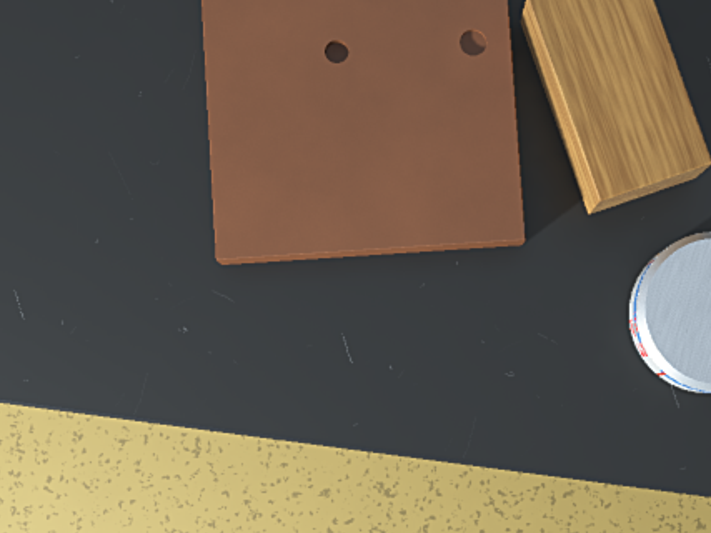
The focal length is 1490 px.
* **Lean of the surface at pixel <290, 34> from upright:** 90°
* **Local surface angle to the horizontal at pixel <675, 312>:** 0°
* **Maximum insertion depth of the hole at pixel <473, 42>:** 0.4 centimeters
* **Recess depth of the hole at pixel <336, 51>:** 0.7 centimeters
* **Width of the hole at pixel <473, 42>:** 1.4 centimeters
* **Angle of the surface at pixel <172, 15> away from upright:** 90°
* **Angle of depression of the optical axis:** 84°
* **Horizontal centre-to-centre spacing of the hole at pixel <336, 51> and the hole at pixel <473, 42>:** 7.4 centimeters
